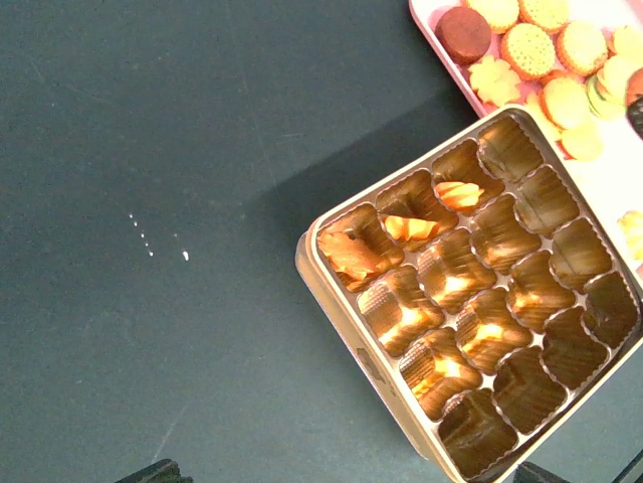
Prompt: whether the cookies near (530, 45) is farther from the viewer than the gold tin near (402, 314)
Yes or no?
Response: yes

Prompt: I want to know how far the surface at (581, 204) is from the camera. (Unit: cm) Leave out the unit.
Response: 28.1

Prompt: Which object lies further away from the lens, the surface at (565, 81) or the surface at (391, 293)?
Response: surface at (565, 81)

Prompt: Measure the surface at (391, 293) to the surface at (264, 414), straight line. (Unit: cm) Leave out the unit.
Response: 10.9

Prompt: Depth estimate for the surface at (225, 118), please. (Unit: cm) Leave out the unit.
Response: 29.9

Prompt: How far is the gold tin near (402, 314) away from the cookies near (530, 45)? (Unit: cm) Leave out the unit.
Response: 24.8

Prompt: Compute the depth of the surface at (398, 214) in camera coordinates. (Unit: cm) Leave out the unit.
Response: 28.3

